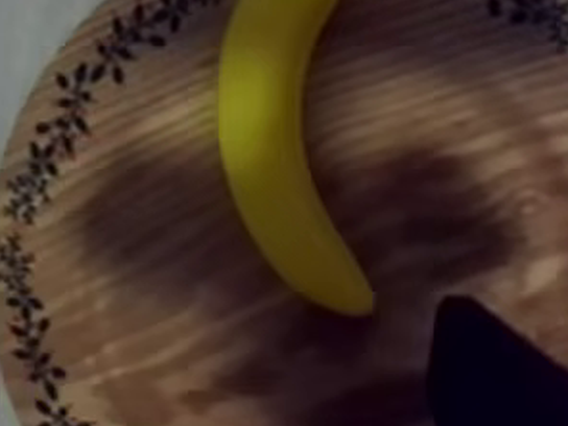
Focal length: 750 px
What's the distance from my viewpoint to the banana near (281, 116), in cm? 26.7 centimetres
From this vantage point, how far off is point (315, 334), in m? 0.302 metres
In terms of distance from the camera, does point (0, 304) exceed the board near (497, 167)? Yes
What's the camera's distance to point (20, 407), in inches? 12.7 inches
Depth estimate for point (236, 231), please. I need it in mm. 306 millimetres
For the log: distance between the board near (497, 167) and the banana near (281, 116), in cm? 8.7 centimetres
